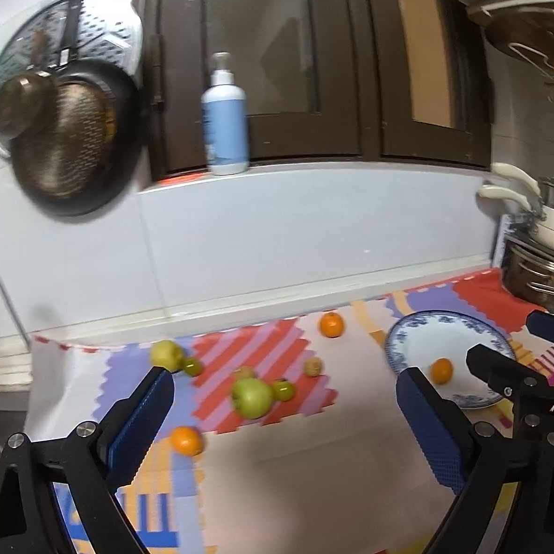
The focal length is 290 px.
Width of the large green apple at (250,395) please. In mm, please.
46 millimetres.
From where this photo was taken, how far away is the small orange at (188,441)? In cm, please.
25.8 centimetres.
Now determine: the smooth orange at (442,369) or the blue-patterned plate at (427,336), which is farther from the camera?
The blue-patterned plate.
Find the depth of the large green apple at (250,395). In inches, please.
11.7 inches.
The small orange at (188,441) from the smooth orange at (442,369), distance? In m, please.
0.314 metres.
